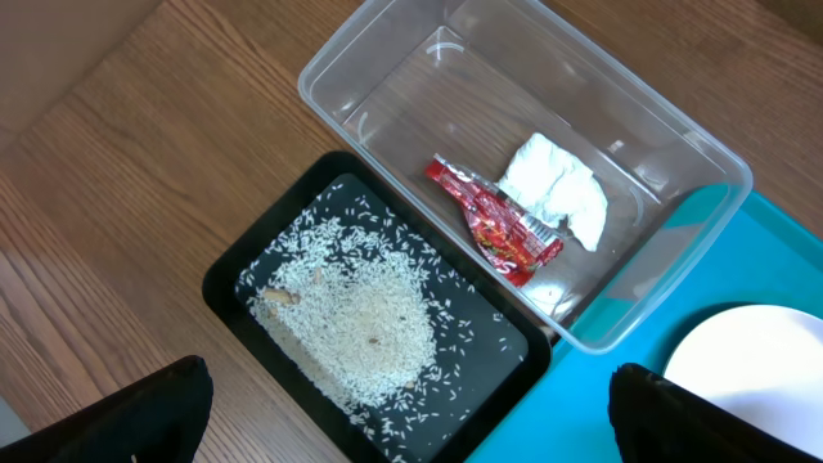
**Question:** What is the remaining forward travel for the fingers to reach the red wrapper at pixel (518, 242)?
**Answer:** 252 millimeters.

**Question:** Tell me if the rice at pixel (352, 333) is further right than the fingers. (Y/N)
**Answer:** N.

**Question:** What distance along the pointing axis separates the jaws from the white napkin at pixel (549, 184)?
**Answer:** 282 millimeters.

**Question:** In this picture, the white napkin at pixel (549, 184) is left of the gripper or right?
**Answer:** Right.

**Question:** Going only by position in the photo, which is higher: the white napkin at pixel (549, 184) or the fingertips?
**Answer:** The white napkin at pixel (549, 184).

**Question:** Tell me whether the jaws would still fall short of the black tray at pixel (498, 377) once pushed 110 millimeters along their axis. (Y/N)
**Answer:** Y.

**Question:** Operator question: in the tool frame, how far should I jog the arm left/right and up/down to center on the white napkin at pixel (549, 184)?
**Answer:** 121 millimeters right, 52 millimeters down.

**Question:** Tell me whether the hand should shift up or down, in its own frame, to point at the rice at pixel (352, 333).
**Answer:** Down.

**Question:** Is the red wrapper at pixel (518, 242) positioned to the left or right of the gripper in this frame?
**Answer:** Right.

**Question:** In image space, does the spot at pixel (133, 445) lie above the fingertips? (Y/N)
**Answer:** N.

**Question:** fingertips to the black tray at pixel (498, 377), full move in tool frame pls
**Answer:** 78 millimeters right, 215 millimeters down, 215 millimeters forward.

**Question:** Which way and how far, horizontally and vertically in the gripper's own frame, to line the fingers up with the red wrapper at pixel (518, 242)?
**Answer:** 92 millimeters right, 94 millimeters down.

